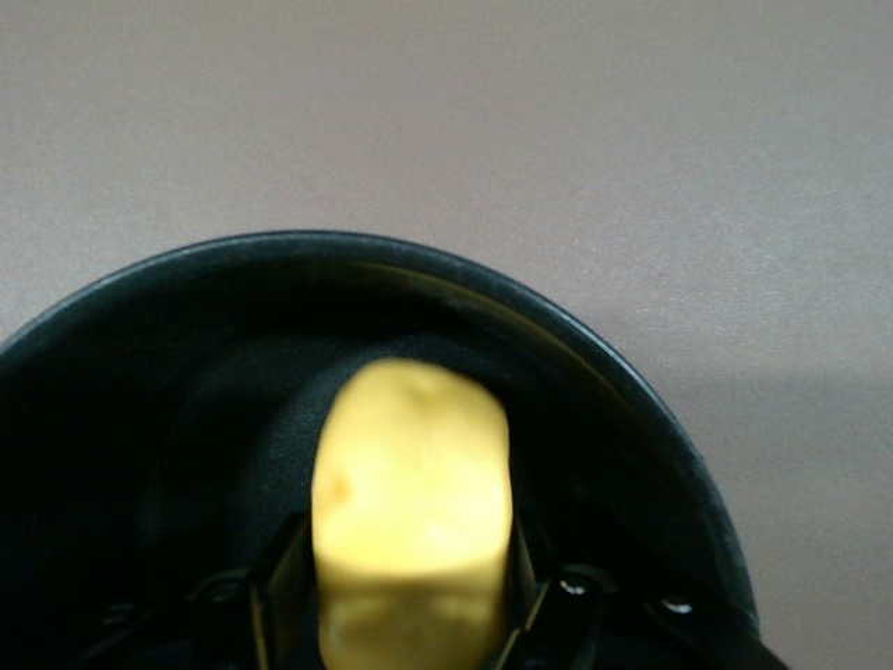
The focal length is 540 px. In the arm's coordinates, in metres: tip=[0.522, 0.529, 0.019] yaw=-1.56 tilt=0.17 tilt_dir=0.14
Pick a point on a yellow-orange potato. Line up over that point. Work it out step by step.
Yellow-orange potato: pixel (408, 518)
Spot straight below the gripper: (414, 533)
Error right in the image ≈ 0.001 m
Error up in the image ≈ 0.014 m
Image right, in the arm's axes = (cos(yaw), sin(yaw)) = (cos(-1.56), sin(-1.56)) = (0.011, -1.000)
Image up, in the arm's axes = (-sin(yaw), cos(yaw)) = (1.000, 0.011)
Move = error right · image right + error up · image up = 0.001 · (0.011, -1.000) + 0.014 · (1.000, 0.011) = (0.014, -0.001) m
Target = tip + move = (0.522, 0.529) + (0.014, -0.001) = (0.536, 0.528) m
Length of the move = √(0.014² + (-0.001)²) = 0.014 m
Already lined up (within 0.02 m)? 0.014 < 0.02, so yes
